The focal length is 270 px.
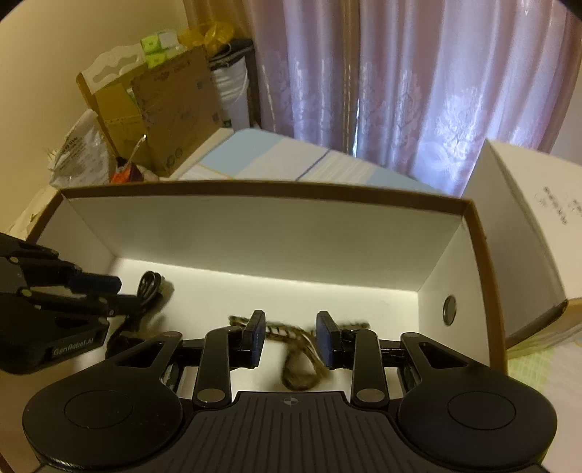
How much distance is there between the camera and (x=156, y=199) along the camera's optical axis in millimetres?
173

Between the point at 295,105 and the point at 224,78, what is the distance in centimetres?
38.3

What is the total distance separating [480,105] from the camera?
747 millimetres

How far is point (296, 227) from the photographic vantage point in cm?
17.4

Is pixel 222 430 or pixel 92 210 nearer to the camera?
pixel 222 430

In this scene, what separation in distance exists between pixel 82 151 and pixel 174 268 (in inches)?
31.36

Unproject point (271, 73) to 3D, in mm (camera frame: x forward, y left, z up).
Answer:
(1132, 92, 879)

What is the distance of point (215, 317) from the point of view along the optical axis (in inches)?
9.08

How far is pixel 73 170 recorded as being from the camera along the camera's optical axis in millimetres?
683

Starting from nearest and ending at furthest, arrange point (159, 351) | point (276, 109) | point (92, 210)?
point (159, 351), point (92, 210), point (276, 109)

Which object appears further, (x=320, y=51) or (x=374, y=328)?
(x=320, y=51)

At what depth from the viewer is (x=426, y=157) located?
109.2 centimetres

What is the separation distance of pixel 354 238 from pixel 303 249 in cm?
3.9

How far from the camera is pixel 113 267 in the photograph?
10.72 inches

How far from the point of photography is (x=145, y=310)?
0.231 meters

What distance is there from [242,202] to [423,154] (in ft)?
3.958

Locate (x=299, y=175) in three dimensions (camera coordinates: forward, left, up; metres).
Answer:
(0.336, -0.012, 0.096)

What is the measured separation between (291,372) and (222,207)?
133 millimetres

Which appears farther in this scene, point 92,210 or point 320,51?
point 320,51

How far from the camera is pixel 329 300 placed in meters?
0.229

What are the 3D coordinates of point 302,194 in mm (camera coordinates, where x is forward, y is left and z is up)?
(150, -7, 32)

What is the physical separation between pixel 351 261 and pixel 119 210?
0.194 meters

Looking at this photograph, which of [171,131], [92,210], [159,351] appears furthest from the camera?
[171,131]
